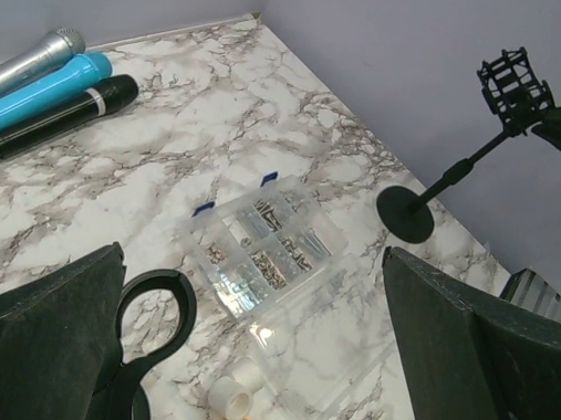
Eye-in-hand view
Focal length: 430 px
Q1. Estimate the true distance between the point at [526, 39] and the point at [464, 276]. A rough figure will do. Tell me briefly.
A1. About 38cm apart.

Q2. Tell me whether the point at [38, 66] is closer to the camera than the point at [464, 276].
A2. yes

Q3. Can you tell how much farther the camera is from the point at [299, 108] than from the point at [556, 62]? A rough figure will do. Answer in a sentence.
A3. That's about 14cm.

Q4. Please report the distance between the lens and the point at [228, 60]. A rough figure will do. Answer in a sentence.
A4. It's roughly 78cm from the lens.

